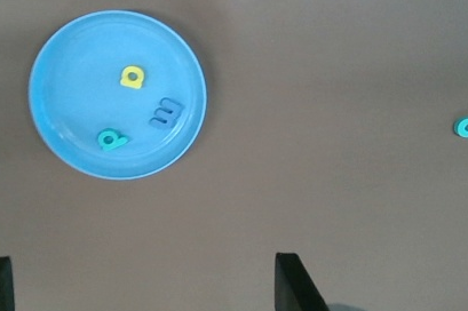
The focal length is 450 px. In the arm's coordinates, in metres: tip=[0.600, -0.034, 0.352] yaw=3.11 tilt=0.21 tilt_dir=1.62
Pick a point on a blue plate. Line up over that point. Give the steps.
Blue plate: at (73, 62)
Where the gripper would land: (159, 58)
Offset right in the image ≈ -0.097 m
Offset up in the image ≈ -0.001 m
Image right, in the arm's axes = (cos(yaw), sin(yaw)) = (cos(3.11), sin(3.11)) = (-1.000, 0.032)
Image up, in the arm's axes = (-sin(yaw), cos(yaw)) = (-0.032, -1.000)
Move = offset right × image right + offset up × image up = -0.097 × (-1.000, 0.032) + (-0.001) × (-0.032, -1.000) = (0.097, -0.002) m
New position = tip + move = (0.600, -0.034) + (0.097, -0.002) = (0.697, -0.036) m
Length of the move = √(0.097² + (-0.002)²) = 0.097 m
Lined up before moving (within 0.02 m)? 0.097 ≥ 0.02, so no
